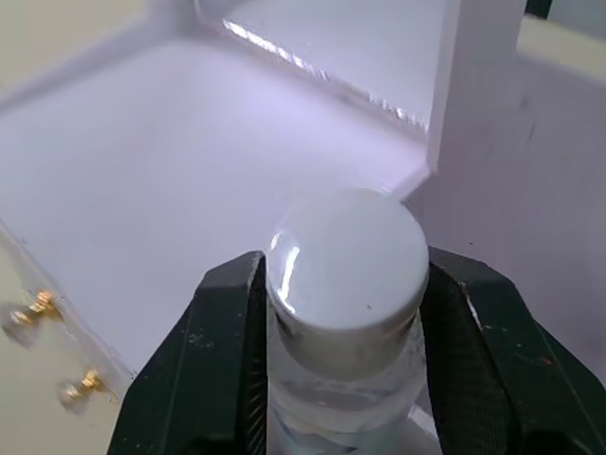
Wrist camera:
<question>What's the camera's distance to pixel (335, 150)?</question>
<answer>0.203 m</answer>
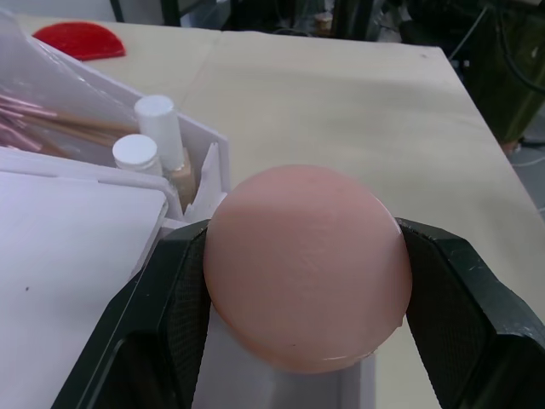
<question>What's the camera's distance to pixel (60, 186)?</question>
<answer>0.158 m</answer>
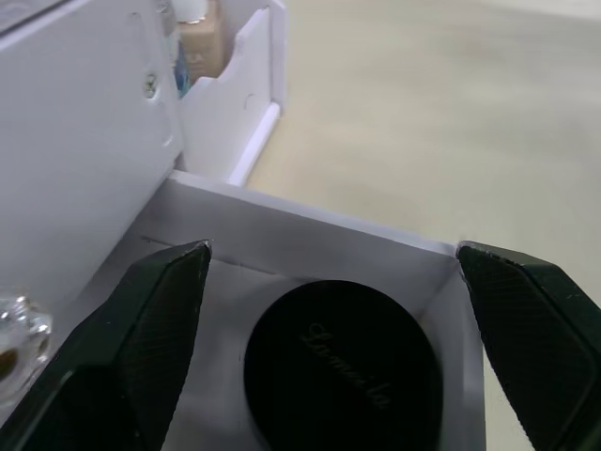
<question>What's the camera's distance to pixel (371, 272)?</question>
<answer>0.103 m</answer>
